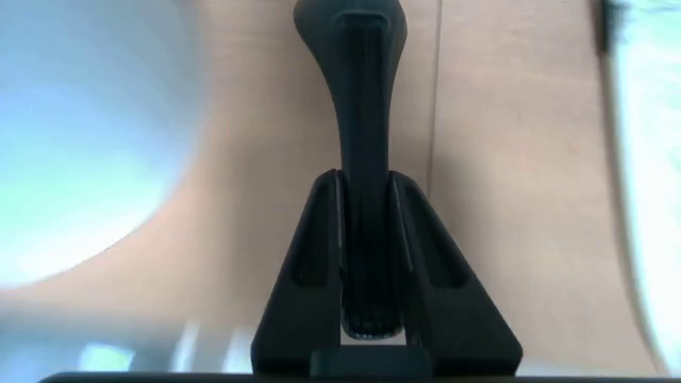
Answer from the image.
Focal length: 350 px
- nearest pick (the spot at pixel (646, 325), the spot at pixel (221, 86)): The spot at pixel (646, 325).
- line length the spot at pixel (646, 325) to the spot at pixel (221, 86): 0.235 meters.
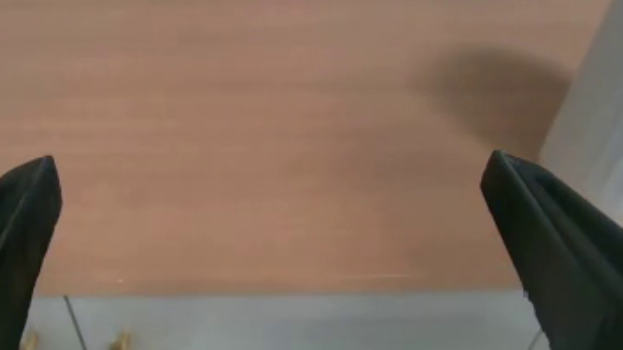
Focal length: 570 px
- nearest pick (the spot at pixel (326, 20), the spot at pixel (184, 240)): The spot at pixel (184, 240).
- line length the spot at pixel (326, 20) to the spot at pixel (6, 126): 0.409 meters.
